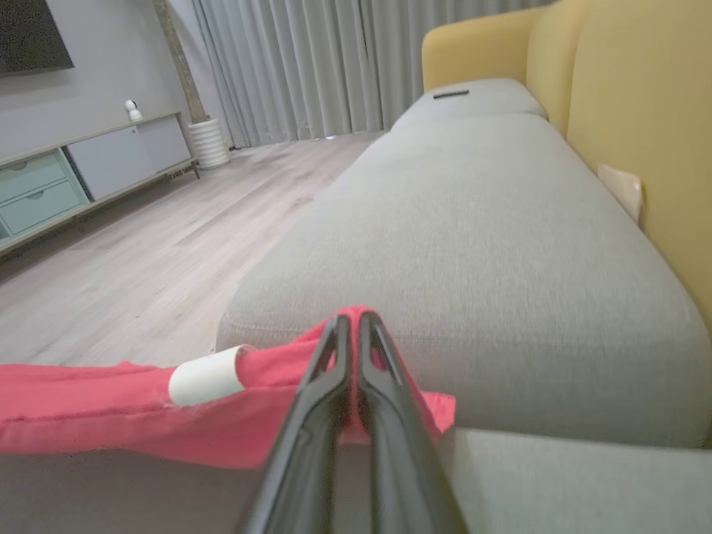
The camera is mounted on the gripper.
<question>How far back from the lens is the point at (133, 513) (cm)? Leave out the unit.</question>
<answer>20.1</answer>
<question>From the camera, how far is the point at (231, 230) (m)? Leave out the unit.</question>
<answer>1.755</answer>
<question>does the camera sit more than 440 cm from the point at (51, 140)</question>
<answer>no</answer>
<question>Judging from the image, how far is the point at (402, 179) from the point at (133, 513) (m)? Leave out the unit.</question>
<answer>0.641</answer>
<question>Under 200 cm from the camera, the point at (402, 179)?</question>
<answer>yes</answer>
